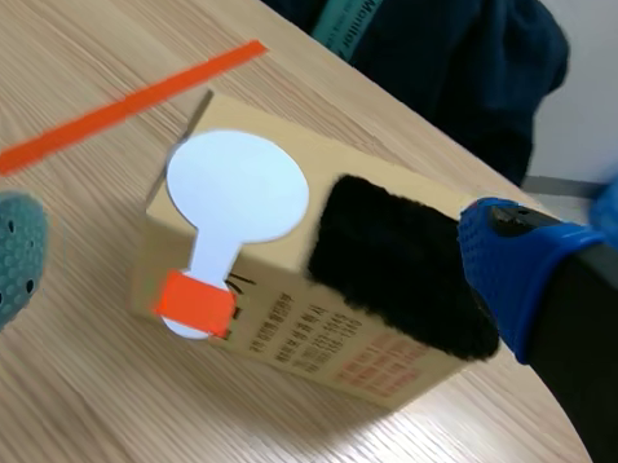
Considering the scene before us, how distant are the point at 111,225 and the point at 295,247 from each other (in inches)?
6.34

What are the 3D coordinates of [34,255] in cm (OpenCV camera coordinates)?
(-5.8, 0.5, 10.6)

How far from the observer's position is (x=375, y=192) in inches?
10.44

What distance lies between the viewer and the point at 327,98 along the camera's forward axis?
0.487 metres

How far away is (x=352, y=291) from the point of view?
0.231 m

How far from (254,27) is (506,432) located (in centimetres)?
43.2

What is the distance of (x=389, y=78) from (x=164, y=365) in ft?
1.337

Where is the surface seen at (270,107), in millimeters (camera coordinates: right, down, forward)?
(-35, -113, 454)

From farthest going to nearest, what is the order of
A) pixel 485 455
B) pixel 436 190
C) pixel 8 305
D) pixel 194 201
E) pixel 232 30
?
pixel 232 30, pixel 485 455, pixel 436 190, pixel 194 201, pixel 8 305

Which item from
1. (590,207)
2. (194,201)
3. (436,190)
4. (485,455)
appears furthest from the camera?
(590,207)

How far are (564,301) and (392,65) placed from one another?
51.5cm

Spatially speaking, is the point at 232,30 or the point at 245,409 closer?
the point at 245,409

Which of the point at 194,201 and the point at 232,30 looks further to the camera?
the point at 232,30

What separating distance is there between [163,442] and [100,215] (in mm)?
154

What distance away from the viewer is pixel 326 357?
0.286 m

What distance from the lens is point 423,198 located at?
0.913ft

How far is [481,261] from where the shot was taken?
0.110 metres

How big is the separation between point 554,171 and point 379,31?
1.343 meters

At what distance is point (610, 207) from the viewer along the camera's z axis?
66.71 inches

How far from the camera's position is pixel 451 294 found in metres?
0.241

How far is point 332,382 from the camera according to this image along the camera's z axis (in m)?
0.310

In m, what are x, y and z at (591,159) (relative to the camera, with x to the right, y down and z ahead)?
(0.925, -0.236, 1.650)

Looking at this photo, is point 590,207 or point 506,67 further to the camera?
point 590,207
